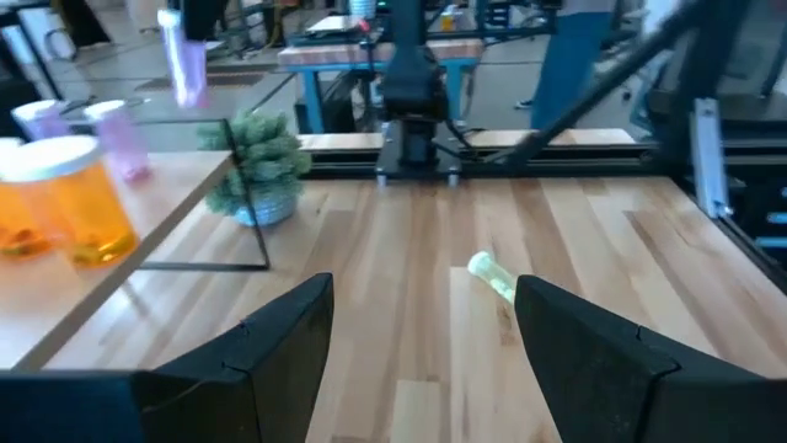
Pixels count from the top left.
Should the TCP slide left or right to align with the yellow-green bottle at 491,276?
For the yellow-green bottle at 491,276, it's right.
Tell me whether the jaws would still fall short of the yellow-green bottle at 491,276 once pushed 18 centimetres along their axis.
Yes
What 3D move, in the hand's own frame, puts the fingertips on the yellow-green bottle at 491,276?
The gripper should go 8.8 centimetres to the right, 13.6 centimetres down and 27.5 centimetres forward.
